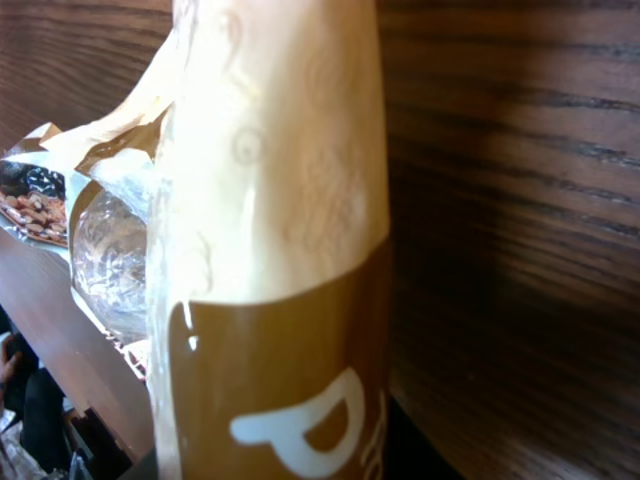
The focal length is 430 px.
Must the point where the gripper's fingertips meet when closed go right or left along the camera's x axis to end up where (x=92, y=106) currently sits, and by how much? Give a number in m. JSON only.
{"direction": "left", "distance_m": 0.085}

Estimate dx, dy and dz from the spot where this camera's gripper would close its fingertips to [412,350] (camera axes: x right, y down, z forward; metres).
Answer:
(0.025, -0.010, 0.003)

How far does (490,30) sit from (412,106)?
0.017 m

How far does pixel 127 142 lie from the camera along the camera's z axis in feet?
0.317

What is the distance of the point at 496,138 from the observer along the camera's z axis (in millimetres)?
70

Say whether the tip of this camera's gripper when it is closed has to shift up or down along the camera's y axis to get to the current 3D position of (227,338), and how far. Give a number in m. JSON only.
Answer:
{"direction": "up", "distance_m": 0.022}

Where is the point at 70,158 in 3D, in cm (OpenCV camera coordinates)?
(-6.2, -2.0, 10.3)

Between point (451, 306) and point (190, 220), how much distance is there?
55 mm

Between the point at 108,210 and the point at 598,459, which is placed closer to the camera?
the point at 598,459

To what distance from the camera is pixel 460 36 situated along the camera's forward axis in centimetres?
6.9

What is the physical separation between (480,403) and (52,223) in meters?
0.121

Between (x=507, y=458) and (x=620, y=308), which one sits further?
(x=507, y=458)

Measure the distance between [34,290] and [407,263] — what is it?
1.398ft

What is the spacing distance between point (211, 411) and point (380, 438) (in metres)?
0.028

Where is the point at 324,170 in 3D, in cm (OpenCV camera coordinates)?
(0.1, -0.9, 5.8)

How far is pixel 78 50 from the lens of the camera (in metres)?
0.158

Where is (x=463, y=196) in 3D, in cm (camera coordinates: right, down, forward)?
(2.5, -0.8, 7.8)

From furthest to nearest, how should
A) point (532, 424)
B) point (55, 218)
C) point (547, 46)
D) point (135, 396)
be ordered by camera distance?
point (135, 396) > point (55, 218) > point (532, 424) > point (547, 46)

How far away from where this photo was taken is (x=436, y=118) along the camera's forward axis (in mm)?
76

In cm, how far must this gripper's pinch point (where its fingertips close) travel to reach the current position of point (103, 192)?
6.8

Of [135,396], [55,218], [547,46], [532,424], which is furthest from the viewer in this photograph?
[135,396]

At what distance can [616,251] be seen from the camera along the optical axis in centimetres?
6.5

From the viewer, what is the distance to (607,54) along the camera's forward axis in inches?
2.27

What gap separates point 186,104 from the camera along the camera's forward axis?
0.057 metres

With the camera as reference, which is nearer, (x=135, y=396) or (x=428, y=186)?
(x=428, y=186)

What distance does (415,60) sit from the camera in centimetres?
7.5
